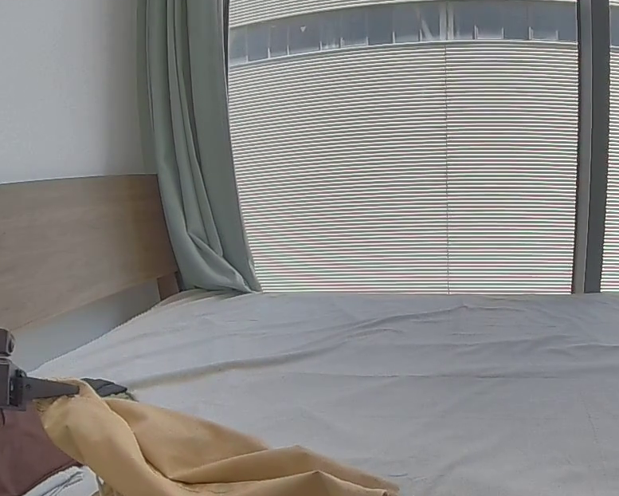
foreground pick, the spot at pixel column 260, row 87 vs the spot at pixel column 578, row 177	spot at pixel column 578, row 177
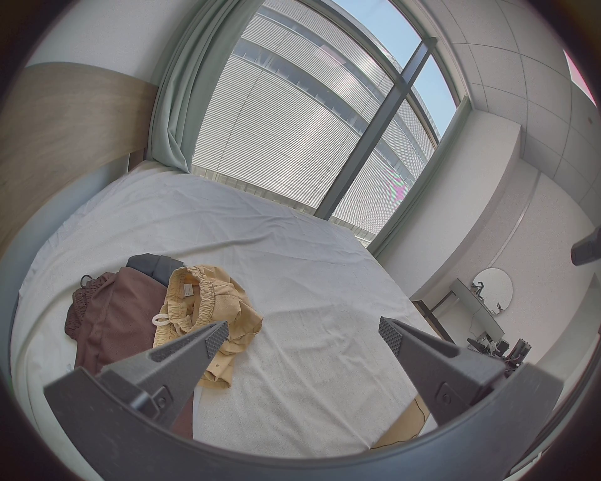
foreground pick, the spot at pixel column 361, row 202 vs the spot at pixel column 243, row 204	spot at pixel column 243, row 204
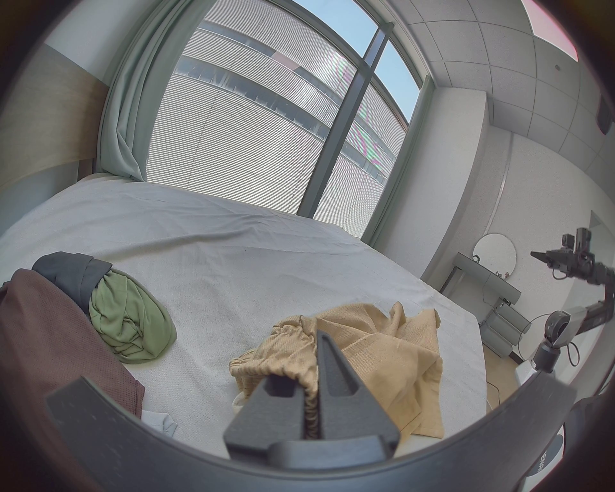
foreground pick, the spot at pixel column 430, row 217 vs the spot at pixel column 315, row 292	spot at pixel column 315, row 292
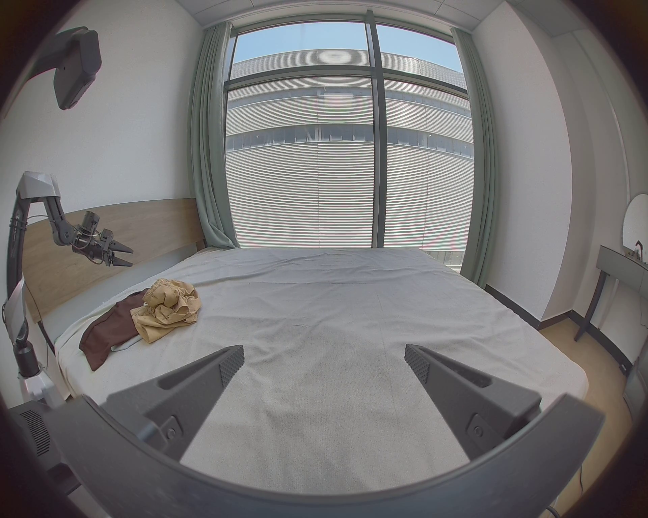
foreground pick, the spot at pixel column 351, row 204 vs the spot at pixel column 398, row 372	spot at pixel column 398, row 372
